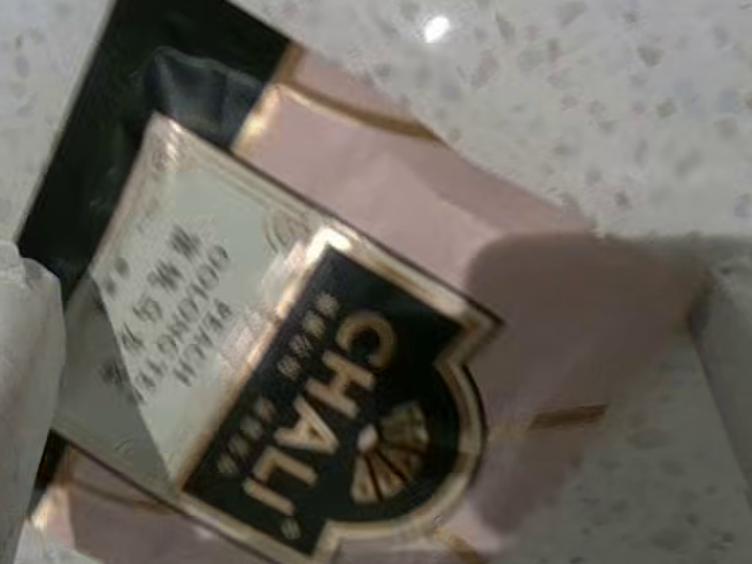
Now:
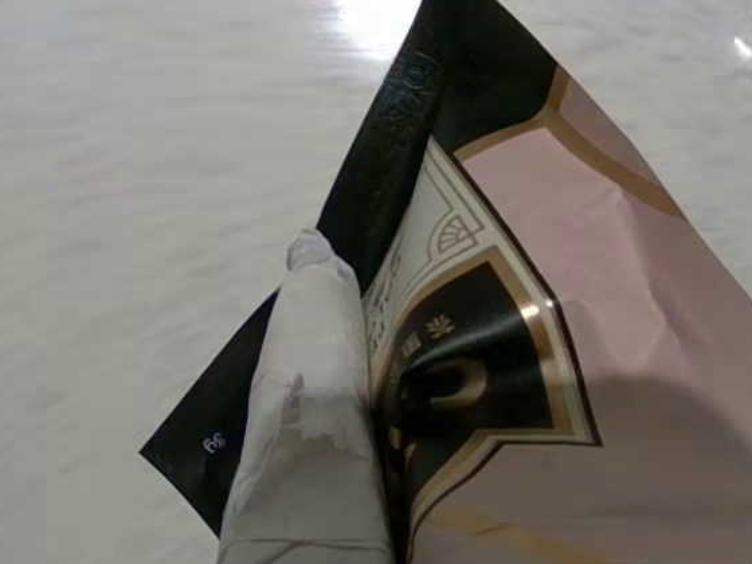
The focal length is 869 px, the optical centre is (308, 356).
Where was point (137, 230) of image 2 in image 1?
out of view
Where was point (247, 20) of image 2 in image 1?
out of view
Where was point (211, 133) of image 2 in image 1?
out of view
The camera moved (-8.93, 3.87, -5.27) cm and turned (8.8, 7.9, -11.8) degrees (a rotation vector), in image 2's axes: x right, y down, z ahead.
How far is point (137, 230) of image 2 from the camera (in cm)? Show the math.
Same point in image 1: out of view, so can't triangulate
Estimated depth ≈ 19.4 cm
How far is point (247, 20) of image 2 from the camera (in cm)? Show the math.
Same point in image 1: out of view, so can't triangulate
Estimated depth ≈ 18.8 cm
